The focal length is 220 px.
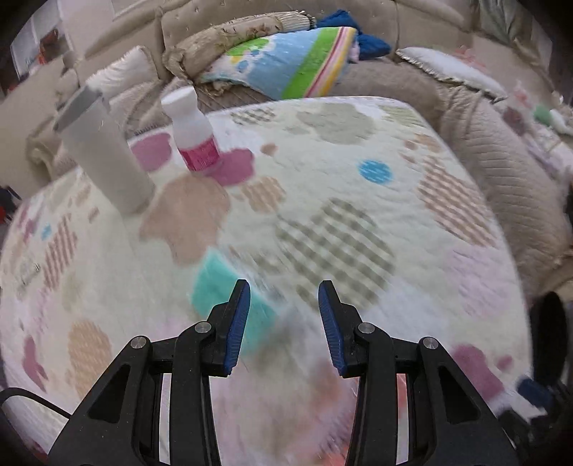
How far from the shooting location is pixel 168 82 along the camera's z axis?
1.06m

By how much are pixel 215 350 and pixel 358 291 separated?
13.5 cm

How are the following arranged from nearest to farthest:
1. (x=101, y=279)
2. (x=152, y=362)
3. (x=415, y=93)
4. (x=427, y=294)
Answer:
(x=152, y=362), (x=427, y=294), (x=101, y=279), (x=415, y=93)

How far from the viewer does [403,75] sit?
2.275 feet

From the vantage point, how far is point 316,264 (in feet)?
0.62

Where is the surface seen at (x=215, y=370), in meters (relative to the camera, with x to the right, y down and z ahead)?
(-0.024, 0.048, 0.065)

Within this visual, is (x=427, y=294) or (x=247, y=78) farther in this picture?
(x=247, y=78)

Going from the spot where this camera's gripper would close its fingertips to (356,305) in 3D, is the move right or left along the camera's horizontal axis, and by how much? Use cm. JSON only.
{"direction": "right", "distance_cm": 5.9}

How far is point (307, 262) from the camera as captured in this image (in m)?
0.19

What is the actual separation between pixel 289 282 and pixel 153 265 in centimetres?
14.1

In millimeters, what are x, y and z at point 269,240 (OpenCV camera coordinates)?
(-13, 6, 203)

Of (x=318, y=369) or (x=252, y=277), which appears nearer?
(x=318, y=369)

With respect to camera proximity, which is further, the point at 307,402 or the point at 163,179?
the point at 163,179

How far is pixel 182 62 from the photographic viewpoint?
1.804ft

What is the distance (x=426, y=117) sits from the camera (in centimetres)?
75.2

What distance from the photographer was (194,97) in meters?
0.19

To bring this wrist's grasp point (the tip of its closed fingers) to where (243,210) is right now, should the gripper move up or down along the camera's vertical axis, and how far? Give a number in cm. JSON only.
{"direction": "up", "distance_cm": 5.9}

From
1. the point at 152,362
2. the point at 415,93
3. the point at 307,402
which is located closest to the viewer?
the point at 152,362

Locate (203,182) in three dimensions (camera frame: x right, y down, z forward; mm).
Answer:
(-96, -62, 249)

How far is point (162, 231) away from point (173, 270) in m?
0.05

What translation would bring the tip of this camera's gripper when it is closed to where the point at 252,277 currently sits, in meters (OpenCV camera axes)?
(-0.027, 0.002, 0.056)

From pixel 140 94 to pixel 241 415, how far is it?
1468 mm

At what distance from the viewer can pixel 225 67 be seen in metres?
0.61

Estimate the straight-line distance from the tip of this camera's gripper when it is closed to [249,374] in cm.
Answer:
8.0

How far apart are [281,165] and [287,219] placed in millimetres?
77

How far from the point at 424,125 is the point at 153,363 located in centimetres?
45.1

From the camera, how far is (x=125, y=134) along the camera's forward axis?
2.453ft
